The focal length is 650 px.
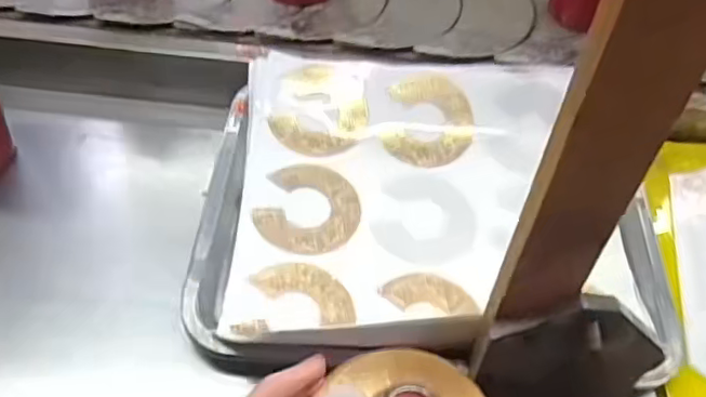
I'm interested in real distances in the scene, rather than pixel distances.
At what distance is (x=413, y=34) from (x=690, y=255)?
1.049 feet

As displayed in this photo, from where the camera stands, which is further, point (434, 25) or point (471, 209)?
point (434, 25)

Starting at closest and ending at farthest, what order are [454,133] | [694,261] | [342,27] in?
[694,261] < [454,133] < [342,27]

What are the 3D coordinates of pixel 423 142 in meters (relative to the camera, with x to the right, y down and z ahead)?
(0.061, -0.049, 0.564)

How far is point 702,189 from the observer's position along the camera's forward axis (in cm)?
54.9

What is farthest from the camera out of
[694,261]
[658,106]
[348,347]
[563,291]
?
[694,261]

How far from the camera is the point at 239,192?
0.519 m

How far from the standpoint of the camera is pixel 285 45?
62.9 cm

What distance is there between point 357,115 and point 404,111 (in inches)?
1.67

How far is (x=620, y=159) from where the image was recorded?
263 mm

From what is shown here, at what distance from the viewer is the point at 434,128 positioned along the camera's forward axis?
568 millimetres

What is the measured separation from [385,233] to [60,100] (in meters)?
0.349

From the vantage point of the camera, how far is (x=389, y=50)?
625 mm

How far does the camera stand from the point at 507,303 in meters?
0.350

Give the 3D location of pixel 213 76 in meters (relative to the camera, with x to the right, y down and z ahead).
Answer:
(-0.141, -0.124, 0.662)

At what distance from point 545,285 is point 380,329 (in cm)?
14.1

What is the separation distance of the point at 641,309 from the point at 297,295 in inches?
9.97

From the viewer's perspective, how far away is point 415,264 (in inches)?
19.44

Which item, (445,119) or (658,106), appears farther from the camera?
(445,119)

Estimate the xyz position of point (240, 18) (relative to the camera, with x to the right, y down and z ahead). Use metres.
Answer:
(-0.108, -0.173, 0.626)

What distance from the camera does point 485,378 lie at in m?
0.387

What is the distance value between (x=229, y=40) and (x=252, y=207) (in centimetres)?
19.8

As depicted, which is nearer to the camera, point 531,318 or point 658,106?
point 658,106
